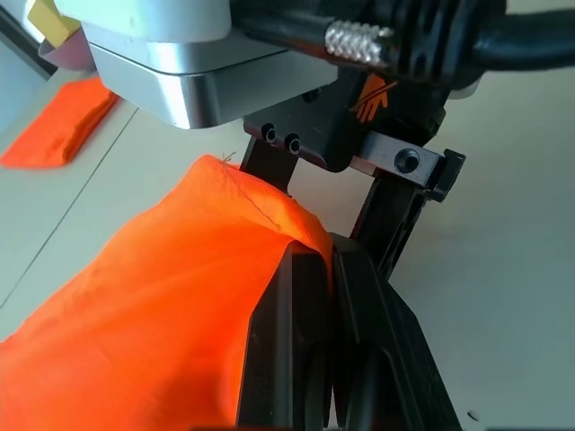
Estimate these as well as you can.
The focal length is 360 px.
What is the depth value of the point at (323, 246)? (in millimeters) 86
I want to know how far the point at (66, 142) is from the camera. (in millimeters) 382
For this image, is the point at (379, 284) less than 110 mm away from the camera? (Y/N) Y
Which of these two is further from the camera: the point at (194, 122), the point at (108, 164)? point at (108, 164)
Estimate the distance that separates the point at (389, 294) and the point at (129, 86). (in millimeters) 67
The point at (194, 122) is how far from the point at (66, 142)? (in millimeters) 393
